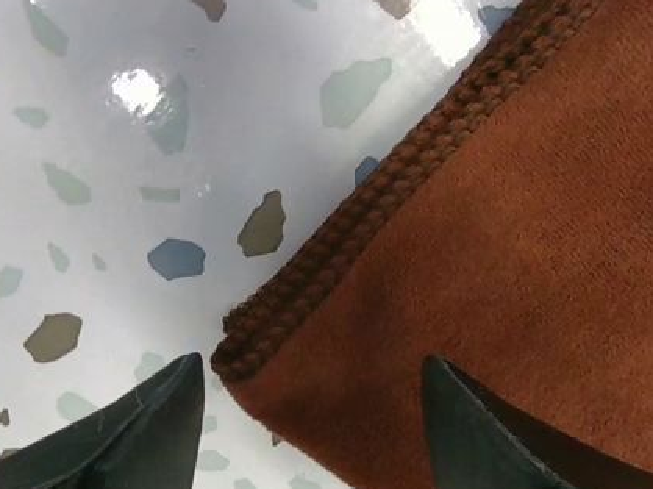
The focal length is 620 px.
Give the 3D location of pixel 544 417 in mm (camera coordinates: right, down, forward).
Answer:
(60, 48, 165)

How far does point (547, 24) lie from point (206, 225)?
9.6 cm

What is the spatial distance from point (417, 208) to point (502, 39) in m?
0.04

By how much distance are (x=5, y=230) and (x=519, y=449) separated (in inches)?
5.70

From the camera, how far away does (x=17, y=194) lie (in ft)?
0.54

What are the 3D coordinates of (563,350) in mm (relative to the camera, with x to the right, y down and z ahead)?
(62, 28, 160)

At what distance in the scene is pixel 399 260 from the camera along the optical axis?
158 mm

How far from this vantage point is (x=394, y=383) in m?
0.17

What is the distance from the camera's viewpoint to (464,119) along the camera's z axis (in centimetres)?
14.9

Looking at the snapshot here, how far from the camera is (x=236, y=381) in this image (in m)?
0.16

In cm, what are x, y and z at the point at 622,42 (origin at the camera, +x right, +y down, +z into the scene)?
(6.6, -4.5, 14.2)

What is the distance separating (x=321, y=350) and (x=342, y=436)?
0.03 metres

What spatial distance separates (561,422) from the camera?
165 millimetres

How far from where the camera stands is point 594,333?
0.520ft

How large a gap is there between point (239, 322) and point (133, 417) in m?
0.07

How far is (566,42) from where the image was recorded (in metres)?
0.14

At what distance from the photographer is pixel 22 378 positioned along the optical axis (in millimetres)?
180

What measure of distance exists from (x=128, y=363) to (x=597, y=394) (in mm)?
132
